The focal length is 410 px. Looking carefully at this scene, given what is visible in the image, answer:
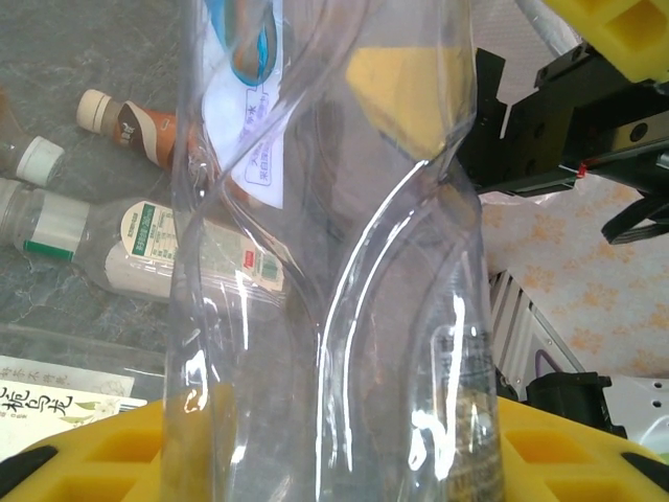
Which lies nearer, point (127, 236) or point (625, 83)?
point (625, 83)

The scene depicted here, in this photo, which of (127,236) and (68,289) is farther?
(68,289)

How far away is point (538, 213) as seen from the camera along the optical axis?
0.637m

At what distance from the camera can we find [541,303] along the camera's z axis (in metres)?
0.709

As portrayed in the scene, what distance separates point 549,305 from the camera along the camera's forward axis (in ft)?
2.313

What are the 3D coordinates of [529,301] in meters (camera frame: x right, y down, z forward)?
(0.348, 0.087, 0.712)

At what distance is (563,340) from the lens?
719mm

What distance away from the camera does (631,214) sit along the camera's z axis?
0.531 feet

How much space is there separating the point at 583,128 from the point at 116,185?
0.326 meters

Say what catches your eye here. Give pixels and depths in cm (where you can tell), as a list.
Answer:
- pale label [58, 395]: 21.2 cm
- crushed bottle [335, 314]: 4.8 cm
- white-and-blue label [251, 126]

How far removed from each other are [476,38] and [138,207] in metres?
0.432

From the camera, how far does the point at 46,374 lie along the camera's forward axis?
251mm

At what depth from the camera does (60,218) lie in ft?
0.839

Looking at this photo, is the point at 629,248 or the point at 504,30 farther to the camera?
the point at 629,248

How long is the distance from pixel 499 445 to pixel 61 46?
1.464ft

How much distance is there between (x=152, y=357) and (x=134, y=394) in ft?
0.092

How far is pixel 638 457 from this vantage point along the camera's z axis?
6.1 centimetres

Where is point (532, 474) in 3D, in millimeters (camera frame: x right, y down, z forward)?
(29, 31, 57)
